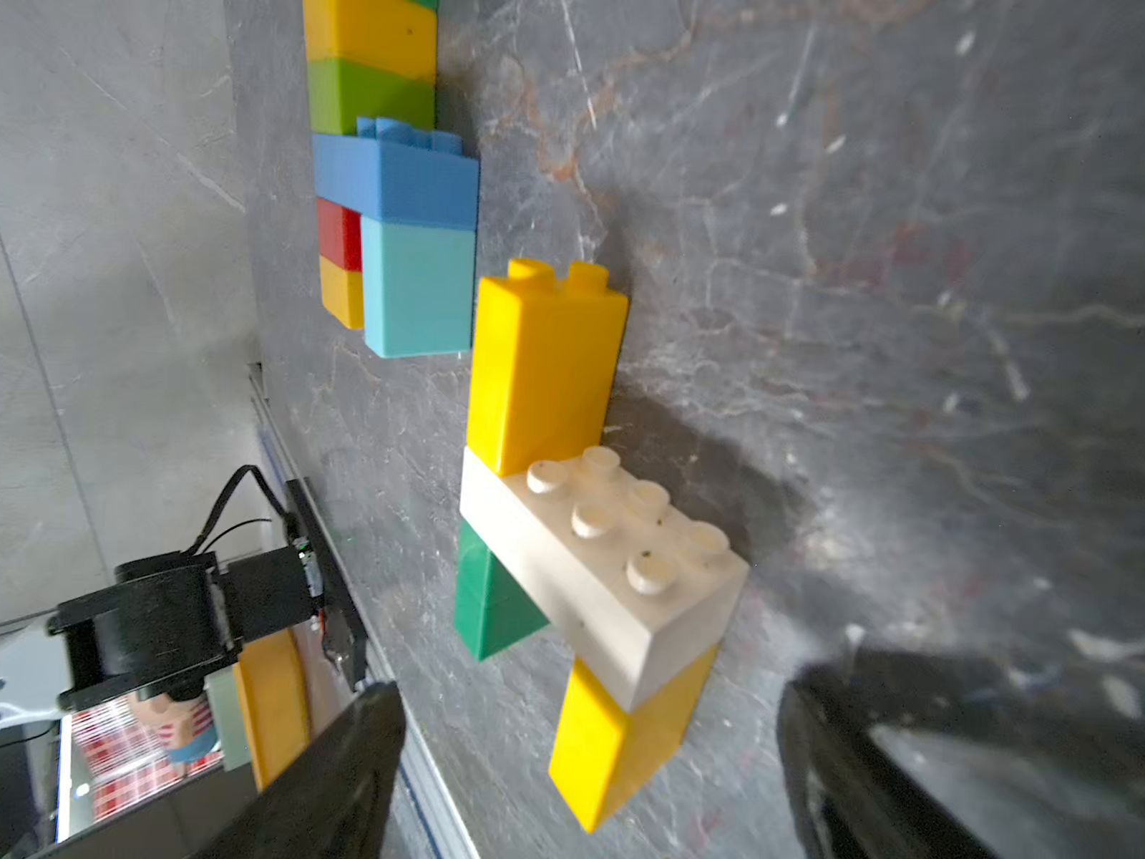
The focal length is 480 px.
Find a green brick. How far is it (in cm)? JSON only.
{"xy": [351, 91], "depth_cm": 14.7}
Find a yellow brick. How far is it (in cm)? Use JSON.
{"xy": [547, 332], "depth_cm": 10.3}
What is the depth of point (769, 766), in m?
0.104
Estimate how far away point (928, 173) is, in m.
0.068
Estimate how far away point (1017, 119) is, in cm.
6.0
